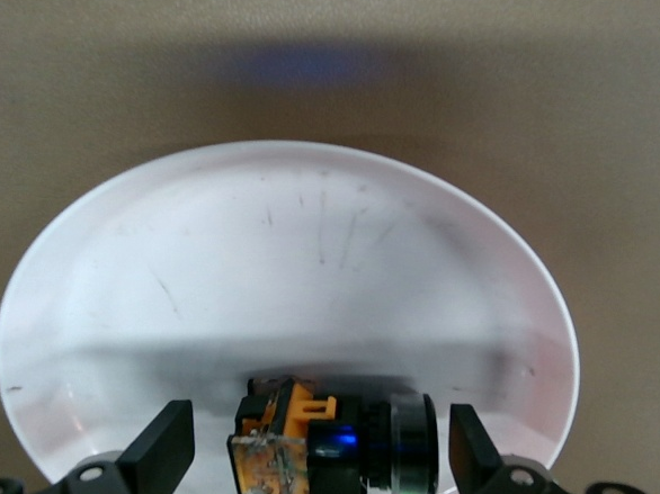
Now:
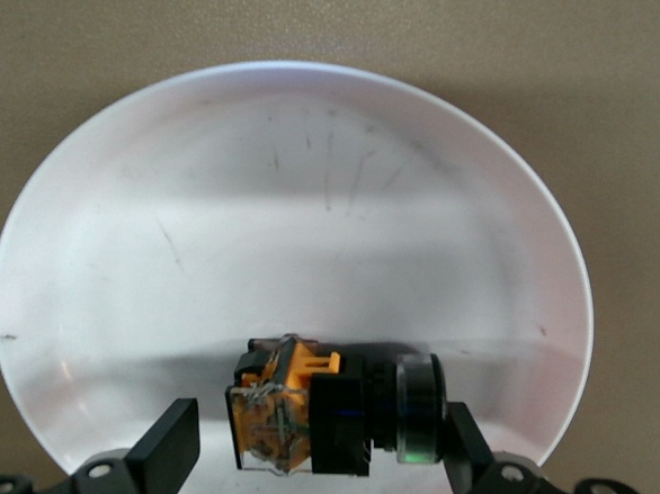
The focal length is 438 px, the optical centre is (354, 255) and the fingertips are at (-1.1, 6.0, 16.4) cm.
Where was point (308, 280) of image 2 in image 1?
[303, 326]
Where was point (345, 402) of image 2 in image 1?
[341, 445]
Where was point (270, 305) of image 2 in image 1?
[267, 348]
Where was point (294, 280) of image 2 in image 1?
[290, 326]
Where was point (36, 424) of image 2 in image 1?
[40, 458]
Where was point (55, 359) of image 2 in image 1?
[61, 402]
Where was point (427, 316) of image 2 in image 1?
[420, 356]
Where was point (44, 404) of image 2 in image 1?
[51, 444]
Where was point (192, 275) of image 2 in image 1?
[189, 322]
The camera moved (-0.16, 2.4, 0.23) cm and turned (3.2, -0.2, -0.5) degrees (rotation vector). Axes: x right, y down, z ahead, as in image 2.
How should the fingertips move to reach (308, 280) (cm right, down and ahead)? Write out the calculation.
Match in image 1: (303, 326)
Lens distortion: small
Without the rotation = (303, 326) rotated by (-3.2, 0.2, 0.5) degrees = (303, 351)
Shift in y = 351 - 280 = 71 px
Pixels from centre = 351 - 255 = 96 px
Depth = (focal length * move down - pixels from centre * move ahead) / shift = (438 * 2.4 - 96 * 0.23) / 71 = (1051.2 - 22.08) / 71 = 1029.12 / 71 = 14.5 cm
Right of the camera = (x - centre x) * depth / focal length = (308 - 354) * 14.5 / 438 = -1.5 cm
Down from the camera = (y - centre y) * depth / focal length = (280 - 255) * 14.5 / 438 = 0.8 cm
Offset = (right, down, depth) - fingertips = (-1.5, 0.8, 14.5) - (-1.1, 6.0, 16.4) = (-0.4, -5.2, -1.9) cm
Is that point where the fingertips would close? no
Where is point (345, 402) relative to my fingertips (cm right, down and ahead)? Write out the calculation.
Match in image 1: (341, 445)
Lens distortion: small
Without the rotation = (341, 445) rotated by (-3.2, 0.2, 0.5) degrees = (340, 475)
Shift in y = 475 - 402 = 73 px
Pixels from centre = 475 - 255 = 220 px
Depth = (focal length * move down - pixels from centre * move ahead) / shift = (438 * 2.4 - 220 * 0.23) / 73 = (1051.2 - 50.6) / 73 = 1000.6 / 73 = 13.7 cm
Right of the camera = (x - centre x) * depth / focal length = (345 - 354) * 13.7 / 438 = -0.3 cm
Down from the camera = (y - centre y) * depth / focal length = (402 - 255) * 13.7 / 438 = 4.6 cm
Offset = (right, down, depth) - fingertips = (-0.3, 4.6, 13.7) - (-1.1, 6.0, 16.4) = (0.8, -1.4, -2.7) cm
Is that point where the fingertips would close? maybe
